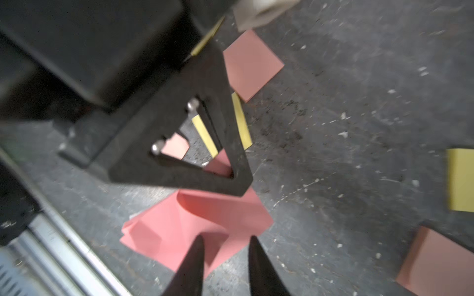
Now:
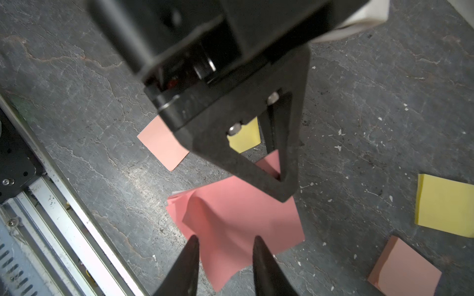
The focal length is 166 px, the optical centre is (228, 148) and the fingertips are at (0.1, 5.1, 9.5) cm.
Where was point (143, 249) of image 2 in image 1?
[144, 273]
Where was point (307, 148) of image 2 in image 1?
[307, 141]
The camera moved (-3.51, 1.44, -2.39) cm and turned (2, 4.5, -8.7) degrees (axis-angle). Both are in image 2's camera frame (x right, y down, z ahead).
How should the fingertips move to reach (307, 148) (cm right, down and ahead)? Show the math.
Match in image 1: (307, 141)
Lens distortion: small
Without the rotation = (307, 141) rotated by (-2, -4.5, 8.7) degrees = (291, 158)
Parallax in x = 291 - 307 = -16 px
Pixels from centre = 291 - 228 = 63 px
Depth = (focal length * move right - pixels from centre * move ahead) / parallax = (166 * (-3.51) - 63 * (-2.39)) / (-16) = (-582.66 - (-150.57)) / (-16) = -432.09 / (-16) = 27.0 cm
Right of the camera: about 13.0 cm
Down from the camera: about 0.0 cm
Offset = (right, down, depth) - fingertips = (13.0, 0.0, 27.0) - (0.1, 5.1, 9.5) = (12.9, -5.1, 17.5) cm
Would the fingertips close on that exact spot? no
